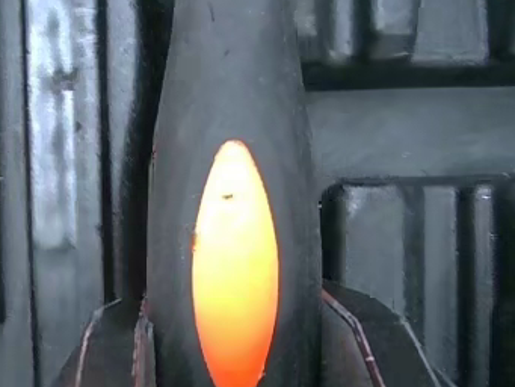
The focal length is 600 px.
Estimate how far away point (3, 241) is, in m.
0.10
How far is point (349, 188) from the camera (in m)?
0.11
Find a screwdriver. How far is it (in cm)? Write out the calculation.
Position in the image: (233, 209)
Edge pixels: (150, 200), (316, 200)
Size in the image = 316 − 150 = 166 px
True size ≈ 2.4 cm
Distance from the camera = focal length × true size / size in the image = 600 × 2.4 / 166 = 8.7 cm
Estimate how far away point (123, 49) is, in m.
0.10
